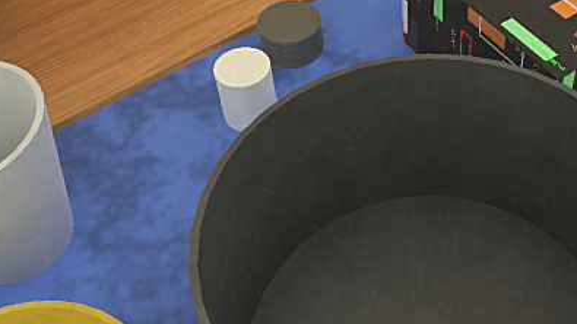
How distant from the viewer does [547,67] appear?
0.37 meters

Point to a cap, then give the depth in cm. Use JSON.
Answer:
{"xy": [291, 34], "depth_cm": 46.7}

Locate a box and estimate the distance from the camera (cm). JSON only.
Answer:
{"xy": [528, 9], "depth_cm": 39.1}

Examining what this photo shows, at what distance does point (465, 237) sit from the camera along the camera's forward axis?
390mm

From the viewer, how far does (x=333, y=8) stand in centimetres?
50.9

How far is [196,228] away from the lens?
0.30 meters

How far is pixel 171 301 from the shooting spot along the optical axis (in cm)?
39.3
